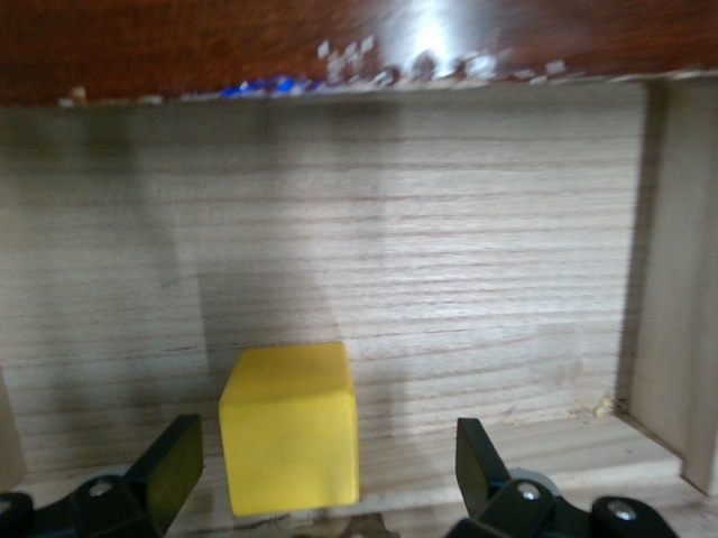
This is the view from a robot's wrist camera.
### Width of the yellow block at (287, 404) please. (in centimetres)
4.7

